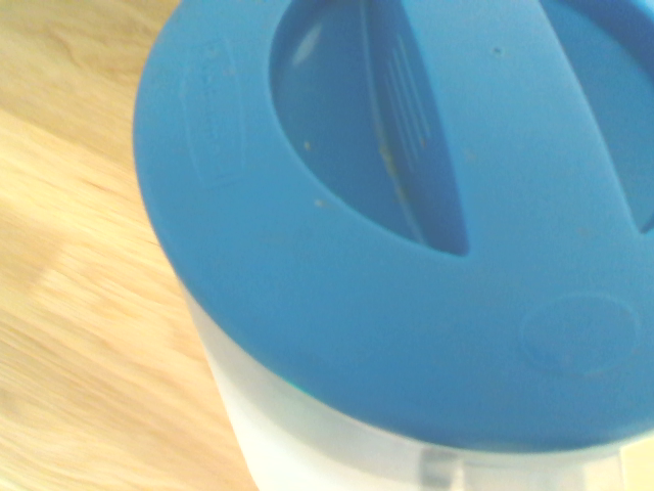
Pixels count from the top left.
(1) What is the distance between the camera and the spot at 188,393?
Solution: 35.5 centimetres
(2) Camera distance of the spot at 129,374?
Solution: 35.6 centimetres
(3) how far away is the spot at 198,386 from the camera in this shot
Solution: 35.7 centimetres
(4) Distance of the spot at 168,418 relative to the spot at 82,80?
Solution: 22.5 centimetres
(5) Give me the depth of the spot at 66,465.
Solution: 34.1 centimetres
